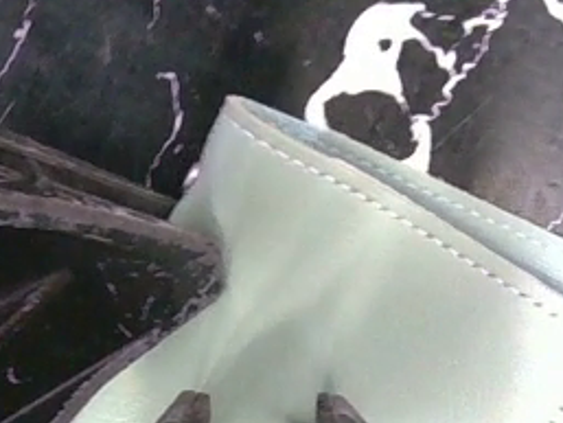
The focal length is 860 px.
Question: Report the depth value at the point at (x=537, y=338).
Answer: about 14.6 centimetres

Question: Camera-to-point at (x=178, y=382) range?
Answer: about 15.4 centimetres

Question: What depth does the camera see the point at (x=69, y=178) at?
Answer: about 13.8 centimetres

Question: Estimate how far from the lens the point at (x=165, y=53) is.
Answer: about 16.0 centimetres

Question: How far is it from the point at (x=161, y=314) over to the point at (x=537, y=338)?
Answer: about 6.4 centimetres

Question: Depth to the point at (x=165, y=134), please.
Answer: about 16.1 centimetres

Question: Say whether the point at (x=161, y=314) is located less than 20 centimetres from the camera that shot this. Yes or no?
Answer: yes

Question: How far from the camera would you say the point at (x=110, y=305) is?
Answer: about 12.2 centimetres

